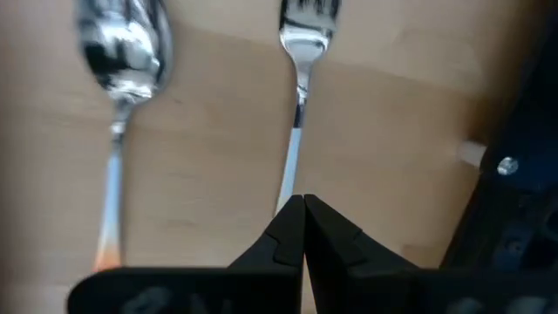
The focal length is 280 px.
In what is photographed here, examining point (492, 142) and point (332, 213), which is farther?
point (492, 142)

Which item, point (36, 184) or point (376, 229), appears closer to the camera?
point (36, 184)

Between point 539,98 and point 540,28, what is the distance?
0.135 feet

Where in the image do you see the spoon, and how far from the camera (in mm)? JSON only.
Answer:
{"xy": [122, 79], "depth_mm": 115}

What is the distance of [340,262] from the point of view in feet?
0.207

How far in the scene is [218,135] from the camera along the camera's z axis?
139mm

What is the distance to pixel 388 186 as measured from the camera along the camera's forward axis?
0.160m

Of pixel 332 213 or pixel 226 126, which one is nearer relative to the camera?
pixel 332 213

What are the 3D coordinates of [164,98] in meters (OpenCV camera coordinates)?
(-0.053, -0.027, 0.130)

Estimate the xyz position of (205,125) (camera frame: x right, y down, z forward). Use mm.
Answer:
(-35, -16, 136)

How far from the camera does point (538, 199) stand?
14.3 cm

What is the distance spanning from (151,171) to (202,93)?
4.7 centimetres

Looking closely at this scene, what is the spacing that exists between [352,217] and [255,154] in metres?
0.068

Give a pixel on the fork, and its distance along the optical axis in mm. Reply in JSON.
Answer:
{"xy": [301, 104], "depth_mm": 139}

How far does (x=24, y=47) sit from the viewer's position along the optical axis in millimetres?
116

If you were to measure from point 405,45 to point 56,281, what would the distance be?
0.719 ft

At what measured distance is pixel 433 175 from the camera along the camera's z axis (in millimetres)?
162

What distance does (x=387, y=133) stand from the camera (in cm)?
15.0

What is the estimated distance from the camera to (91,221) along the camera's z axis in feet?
0.472
